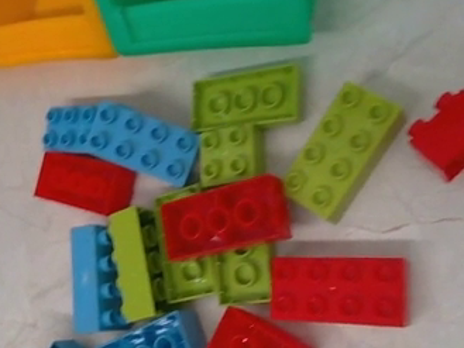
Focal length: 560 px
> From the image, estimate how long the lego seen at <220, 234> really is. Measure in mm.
Best guess, 68 mm.
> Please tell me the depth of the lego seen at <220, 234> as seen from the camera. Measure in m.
Looks like 0.285 m.
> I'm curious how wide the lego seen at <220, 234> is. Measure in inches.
Somewhere near 1.3 in.
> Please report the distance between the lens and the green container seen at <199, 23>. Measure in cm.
I'd say 29.8 cm.
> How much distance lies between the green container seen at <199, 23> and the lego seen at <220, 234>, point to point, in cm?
They're about 11.5 cm apart.
